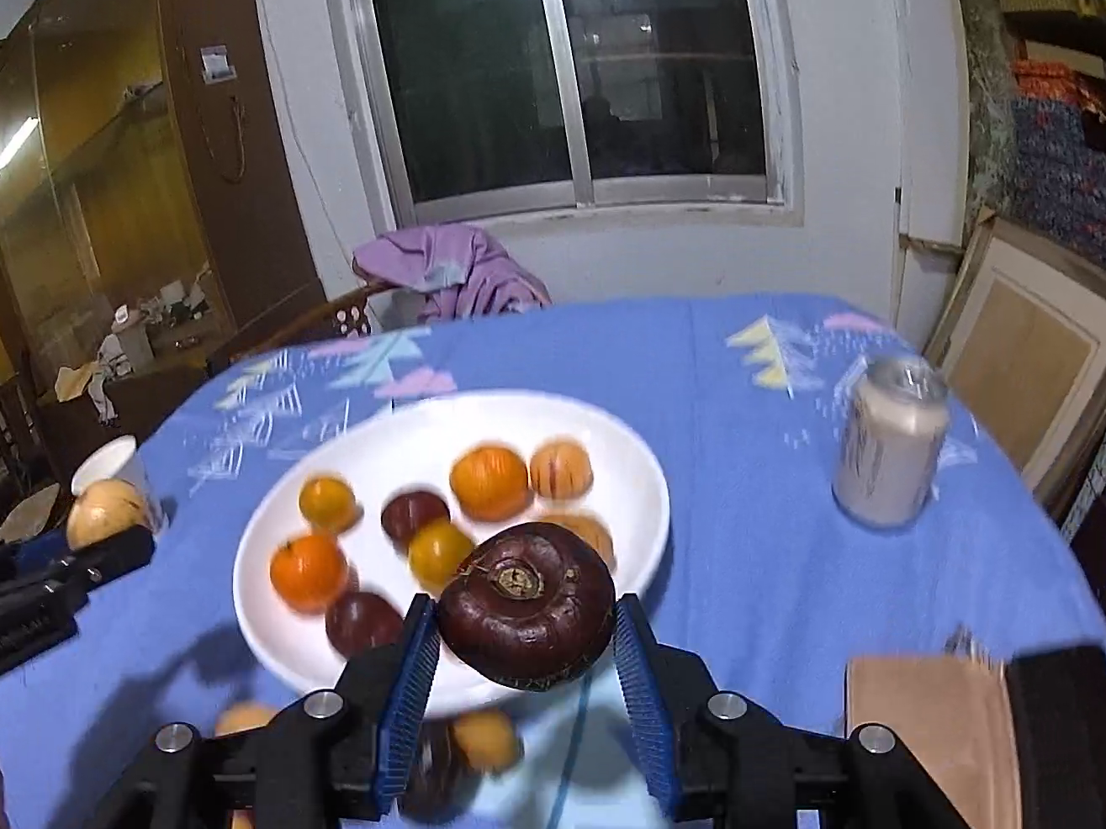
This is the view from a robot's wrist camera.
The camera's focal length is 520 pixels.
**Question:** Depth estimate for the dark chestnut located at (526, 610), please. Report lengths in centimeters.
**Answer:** Along the camera's viewing axis, the dark chestnut located at (526, 610) is 11.7 centimeters out.

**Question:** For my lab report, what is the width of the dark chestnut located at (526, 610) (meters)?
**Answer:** The physical width of the dark chestnut located at (526, 610) comes out to 0.040 meters.

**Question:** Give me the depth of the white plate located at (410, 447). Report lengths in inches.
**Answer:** Seen from the camera, the white plate located at (410, 447) lies at a depth of 15.0 inches.

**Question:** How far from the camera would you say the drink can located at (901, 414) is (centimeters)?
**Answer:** Measured from the camera, the drink can located at (901, 414) is 22.2 centimeters away.

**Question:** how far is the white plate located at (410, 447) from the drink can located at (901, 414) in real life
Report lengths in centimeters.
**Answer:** A straight line from the drink can located at (901, 414) to the white plate located at (410, 447) would be 32.8 centimeters long.

